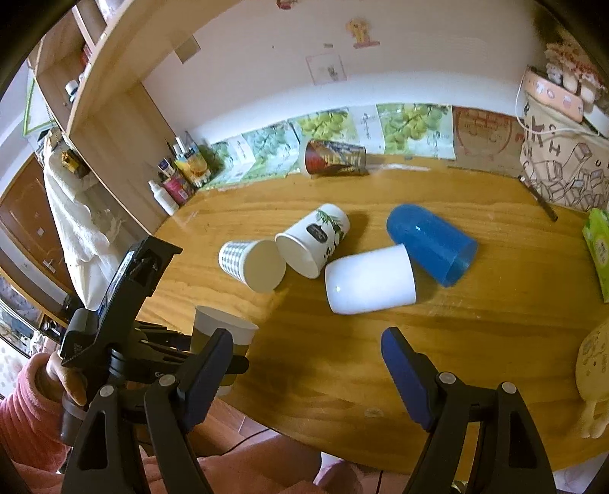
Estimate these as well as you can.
please estimate depth for the dark patterned cup at pixel (333,158)
Reply in plain English.

The distance between the lens and the dark patterned cup at pixel (333,158) is 37.9 centimetres.

please estimate depth for the grey checked cup at pixel (251,264)
Reply in plain English.

The distance between the lens and the grey checked cup at pixel (251,264) is 28.2 centimetres.

please estimate depth for the white plastic cup at pixel (371,279)
Reply in plain English.

The distance between the lens and the white plastic cup at pixel (371,279) is 22.0 centimetres.

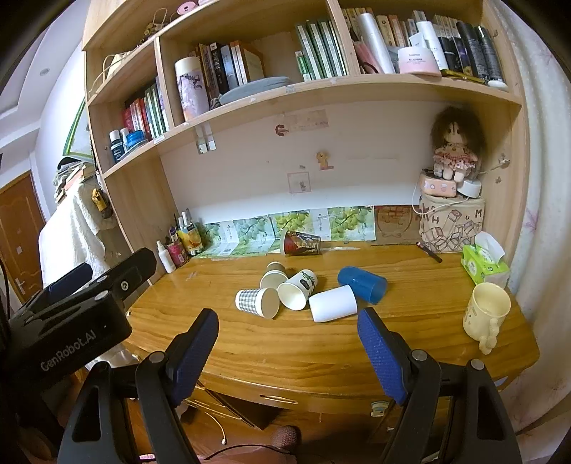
please estimate depth for point (162,232)
Reply in plain English.

The distance between the lens and point (162,232) is 77.1 centimetres.

please estimate depth for the dark red cup at pixel (301,243)
Reply in plain English.

The distance between the lens and the dark red cup at pixel (301,243) is 64.4 centimetres.

please estimate depth for the plain white cup at pixel (333,303)
Reply in plain English.

The distance between the lens and the plain white cup at pixel (333,303) is 41.6 centimetres.

